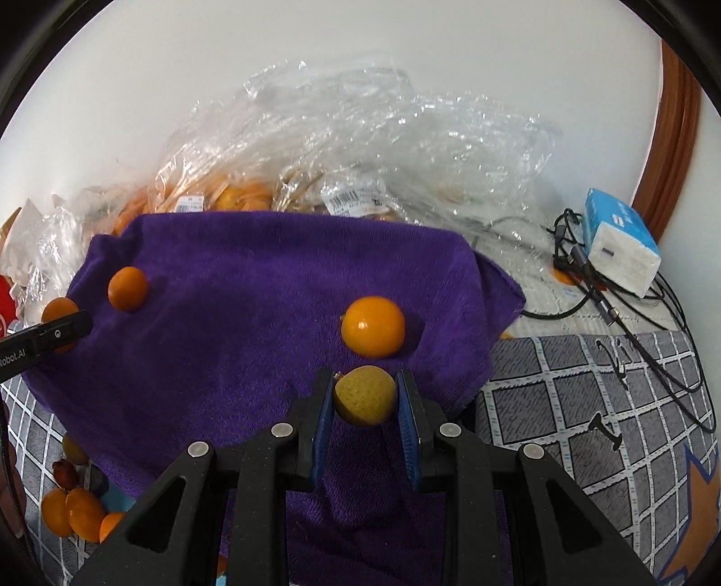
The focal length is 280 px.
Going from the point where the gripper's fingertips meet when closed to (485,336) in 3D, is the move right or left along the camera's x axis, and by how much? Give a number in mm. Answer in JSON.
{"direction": "right", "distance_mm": 58}

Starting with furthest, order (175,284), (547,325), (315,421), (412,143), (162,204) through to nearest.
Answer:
(162,204) > (412,143) > (175,284) > (547,325) > (315,421)

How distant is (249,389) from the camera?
0.452ft

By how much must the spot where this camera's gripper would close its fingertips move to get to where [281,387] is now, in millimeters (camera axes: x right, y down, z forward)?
(-46, 7, 10)

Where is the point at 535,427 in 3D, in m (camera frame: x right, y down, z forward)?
(0.094, 0.067, 0.123)

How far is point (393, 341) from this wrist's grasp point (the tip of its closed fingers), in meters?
0.025

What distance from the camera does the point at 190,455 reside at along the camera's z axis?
0.057 meters

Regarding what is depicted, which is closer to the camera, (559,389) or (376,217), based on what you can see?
(559,389)

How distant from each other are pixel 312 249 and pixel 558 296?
8.04 inches

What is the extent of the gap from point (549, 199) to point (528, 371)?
29.8 cm

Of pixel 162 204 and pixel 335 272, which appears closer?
pixel 335 272

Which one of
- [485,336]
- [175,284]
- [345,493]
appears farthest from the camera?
[175,284]

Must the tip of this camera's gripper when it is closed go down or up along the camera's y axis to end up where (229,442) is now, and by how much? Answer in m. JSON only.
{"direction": "down", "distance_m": 0.033}

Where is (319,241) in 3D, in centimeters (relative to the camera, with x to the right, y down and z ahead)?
(-3.4, -4.8, 19.9)

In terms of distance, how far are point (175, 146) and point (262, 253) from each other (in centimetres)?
20.4

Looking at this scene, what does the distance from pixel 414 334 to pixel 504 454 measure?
0.101 metres

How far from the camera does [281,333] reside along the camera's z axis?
0.164 metres

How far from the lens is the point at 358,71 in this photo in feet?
0.727

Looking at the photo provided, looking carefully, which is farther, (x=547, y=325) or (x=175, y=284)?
(x=175, y=284)

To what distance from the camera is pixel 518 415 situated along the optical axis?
0.424ft

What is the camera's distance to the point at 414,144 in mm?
223

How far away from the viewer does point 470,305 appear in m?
0.142

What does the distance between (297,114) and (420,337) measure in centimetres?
25.5

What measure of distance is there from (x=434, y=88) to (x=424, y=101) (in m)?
0.069

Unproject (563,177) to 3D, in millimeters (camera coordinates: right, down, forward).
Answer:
(277, -180, 282)

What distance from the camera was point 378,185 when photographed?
21.3 cm

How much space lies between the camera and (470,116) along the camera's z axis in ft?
0.630
